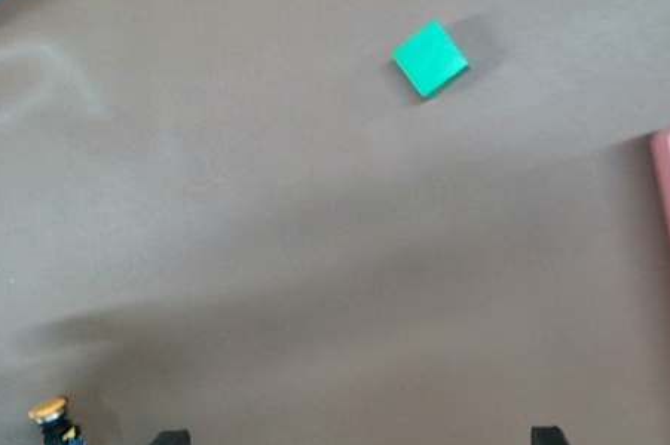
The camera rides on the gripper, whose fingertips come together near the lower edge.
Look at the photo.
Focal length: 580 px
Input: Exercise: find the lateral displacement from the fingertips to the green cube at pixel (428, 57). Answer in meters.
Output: right: 0.039 meters
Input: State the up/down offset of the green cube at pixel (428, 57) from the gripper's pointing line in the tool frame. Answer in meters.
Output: up: 0.167 meters
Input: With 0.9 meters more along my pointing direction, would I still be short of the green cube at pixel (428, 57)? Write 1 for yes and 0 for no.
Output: 0
